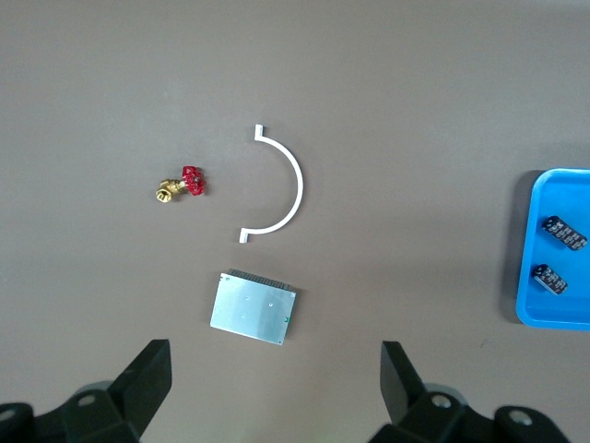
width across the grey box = 13.0 cm
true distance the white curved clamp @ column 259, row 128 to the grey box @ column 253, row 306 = 29.6 cm
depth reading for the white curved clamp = 58.0 cm
